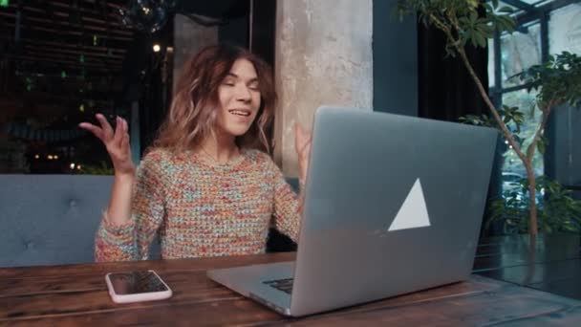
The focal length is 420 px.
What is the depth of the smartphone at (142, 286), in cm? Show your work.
Edges: (107, 289), (168, 286)
Actual size across the line of sight ~ 9.4 cm
Apparent size = sqrt((168 - 107)**2 + (289 - 286)**2) = 61 px
Distance = focal length * actual size / apparent size = 420 * 9.4 / 61 = 64.7 cm
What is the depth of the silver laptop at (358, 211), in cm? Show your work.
Edges: (208, 271), (471, 271)
Actual size across the line of sight ~ 35.3 cm
Apparent size = 471 - 208 = 263 px
Distance = focal length * actual size / apparent size = 420 * 35.3 / 263 = 56.4 cm
